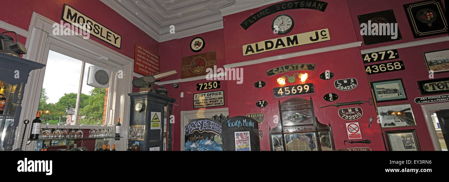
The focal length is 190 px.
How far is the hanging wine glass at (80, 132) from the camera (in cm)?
345.9
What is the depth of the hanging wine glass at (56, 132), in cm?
314.1
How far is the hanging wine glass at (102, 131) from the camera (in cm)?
382.2
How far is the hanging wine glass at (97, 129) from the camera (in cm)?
375.3
